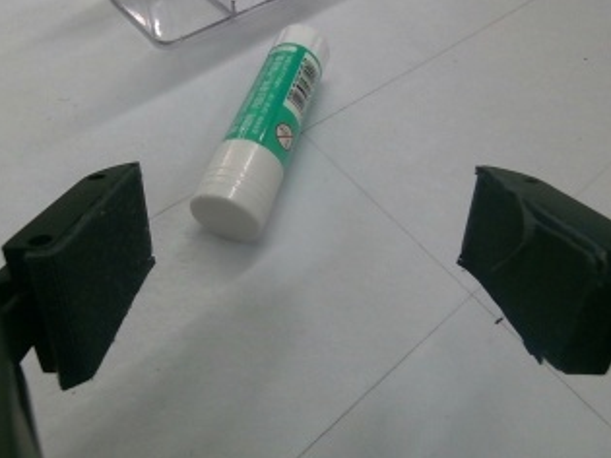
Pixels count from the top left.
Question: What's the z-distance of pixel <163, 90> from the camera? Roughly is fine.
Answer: The depth is 7 inches.

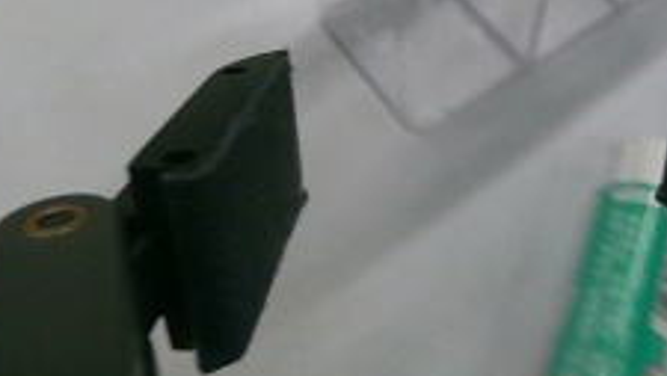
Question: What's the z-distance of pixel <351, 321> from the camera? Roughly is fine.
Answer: The depth is 6 inches.

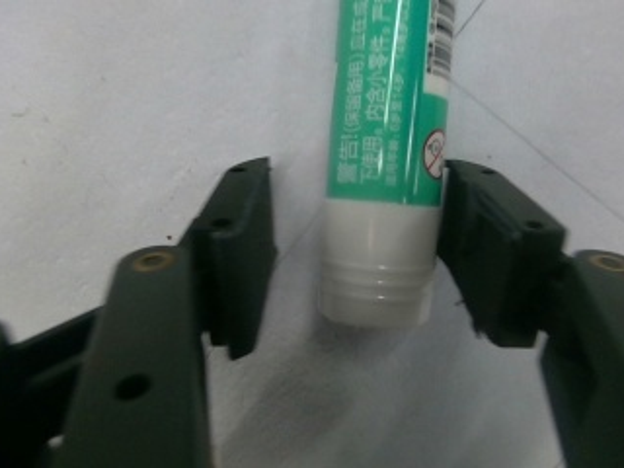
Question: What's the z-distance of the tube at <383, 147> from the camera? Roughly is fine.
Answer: The depth is 3 inches.

